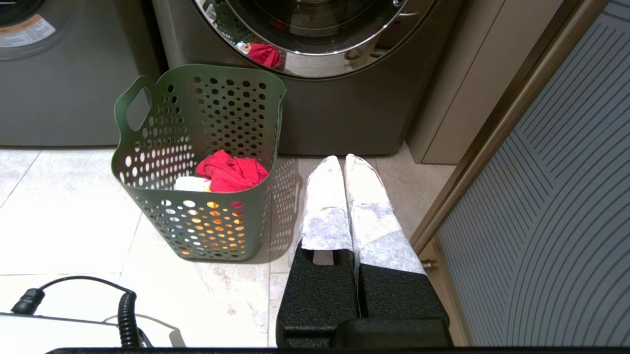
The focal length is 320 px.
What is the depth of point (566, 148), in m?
0.393
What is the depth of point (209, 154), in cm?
91.8
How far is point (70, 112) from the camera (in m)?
0.834
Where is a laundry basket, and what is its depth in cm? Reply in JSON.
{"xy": [206, 231], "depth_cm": 62.2}
